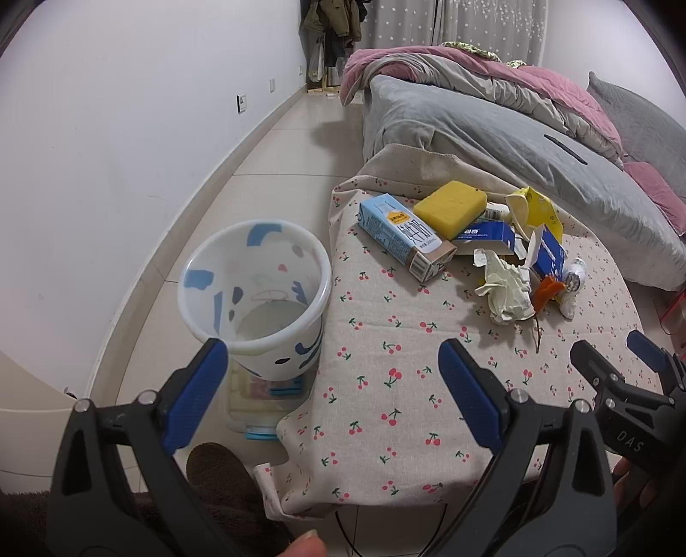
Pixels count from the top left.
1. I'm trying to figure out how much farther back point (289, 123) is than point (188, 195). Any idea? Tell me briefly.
Point (289, 123) is 71.6 centimeters farther back.
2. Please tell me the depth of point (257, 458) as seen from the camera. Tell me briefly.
Depth: 39.5 centimeters.
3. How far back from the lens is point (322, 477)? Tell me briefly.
Roughly 15.6 centimeters.
